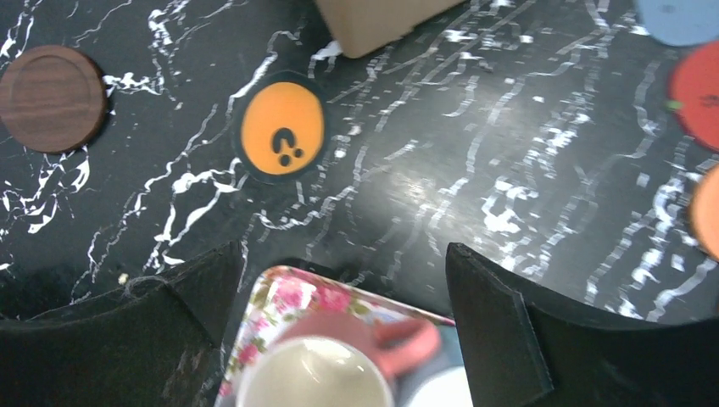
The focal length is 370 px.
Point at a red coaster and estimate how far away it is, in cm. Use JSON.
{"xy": [695, 80], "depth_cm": 28.1}
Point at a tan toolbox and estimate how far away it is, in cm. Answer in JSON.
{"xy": [368, 23], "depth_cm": 23.3}
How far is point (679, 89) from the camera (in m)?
0.28
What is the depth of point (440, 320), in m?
0.27
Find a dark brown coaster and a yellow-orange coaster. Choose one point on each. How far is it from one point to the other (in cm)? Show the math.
Dark brown coaster: at (53, 101), depth ≈ 30.0 cm
Yellow-orange coaster: at (281, 143), depth ≈ 29.7 cm
Offset in the image plane ≈ 19.3 cm
Depth offset = 30.0 − 29.7 = 0.3 cm
Distance = √(offset in the image plane² + depth offset²) = √(19.3² + 0.3²) = 19.3 cm
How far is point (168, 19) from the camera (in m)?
0.30
